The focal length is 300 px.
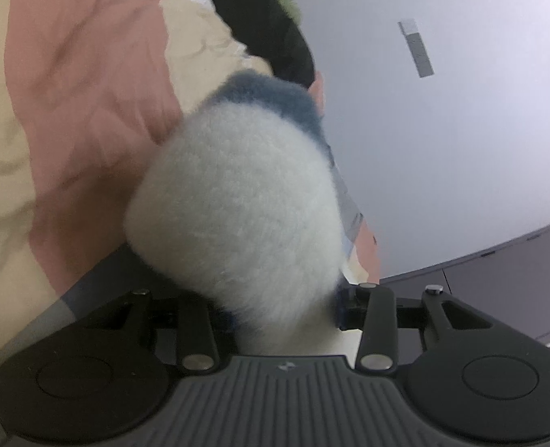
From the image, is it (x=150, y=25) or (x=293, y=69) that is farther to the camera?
(x=293, y=69)

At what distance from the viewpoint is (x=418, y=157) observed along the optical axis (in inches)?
60.39

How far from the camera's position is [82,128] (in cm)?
14.7

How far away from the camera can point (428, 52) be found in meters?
1.28

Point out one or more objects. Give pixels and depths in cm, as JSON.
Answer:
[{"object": "bed cover", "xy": [78, 101], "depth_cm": 14.5}, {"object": "fleece garment", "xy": [236, 211], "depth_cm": 9.1}]

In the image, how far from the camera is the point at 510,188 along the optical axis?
1.41 m

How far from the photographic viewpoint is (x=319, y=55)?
4.801 ft

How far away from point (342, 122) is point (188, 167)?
1640 mm

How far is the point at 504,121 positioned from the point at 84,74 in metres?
1.88

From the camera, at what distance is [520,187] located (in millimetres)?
1385

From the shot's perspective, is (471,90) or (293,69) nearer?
(293,69)

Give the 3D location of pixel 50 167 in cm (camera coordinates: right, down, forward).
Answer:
(-11.9, -2.7, 12.5)

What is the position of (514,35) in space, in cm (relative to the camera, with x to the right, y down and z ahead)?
(134.7, -103.8, 104.0)

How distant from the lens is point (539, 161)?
1280 millimetres

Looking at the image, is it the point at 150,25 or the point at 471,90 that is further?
the point at 471,90

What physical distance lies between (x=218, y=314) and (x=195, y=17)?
1.165ft

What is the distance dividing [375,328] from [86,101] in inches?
7.61

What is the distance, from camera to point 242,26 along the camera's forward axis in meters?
0.40
